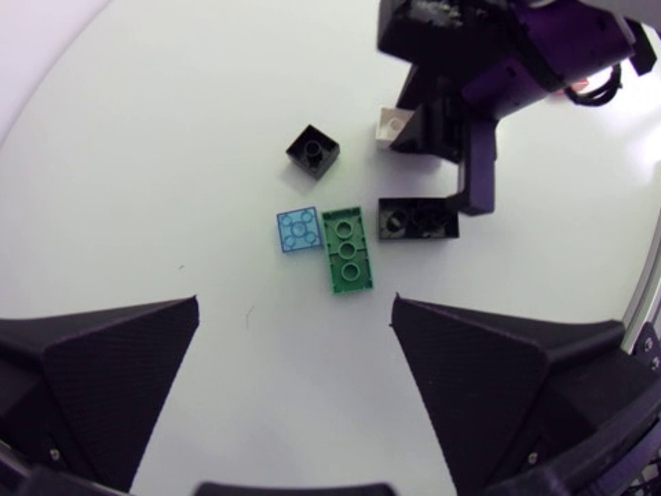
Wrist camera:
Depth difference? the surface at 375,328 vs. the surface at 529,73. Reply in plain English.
14 centimetres.
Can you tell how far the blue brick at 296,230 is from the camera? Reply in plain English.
That's 24 centimetres.
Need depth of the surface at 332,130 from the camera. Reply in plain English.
About 26 centimetres.
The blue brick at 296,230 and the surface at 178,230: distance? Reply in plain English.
It comes to 12 centimetres.
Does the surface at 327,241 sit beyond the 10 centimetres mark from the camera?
yes
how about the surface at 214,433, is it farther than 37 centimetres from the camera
no
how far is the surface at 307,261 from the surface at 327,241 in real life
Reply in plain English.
I get 3 centimetres.
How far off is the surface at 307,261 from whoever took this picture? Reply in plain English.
26 centimetres from the camera.
